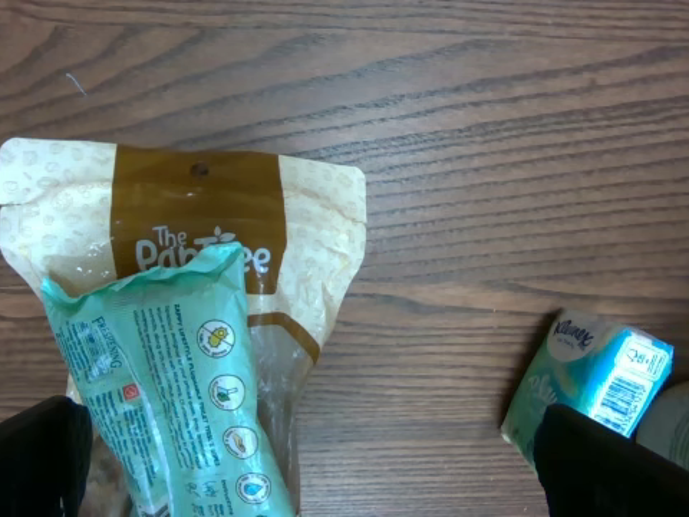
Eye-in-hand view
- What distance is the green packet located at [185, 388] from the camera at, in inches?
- 6.1 in
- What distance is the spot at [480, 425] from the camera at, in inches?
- 9.8 in
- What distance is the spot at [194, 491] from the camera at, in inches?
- 6.5 in
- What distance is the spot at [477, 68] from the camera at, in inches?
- 9.2 in
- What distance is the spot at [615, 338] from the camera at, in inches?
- 7.9 in
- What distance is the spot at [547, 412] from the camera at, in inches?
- 3.8 in
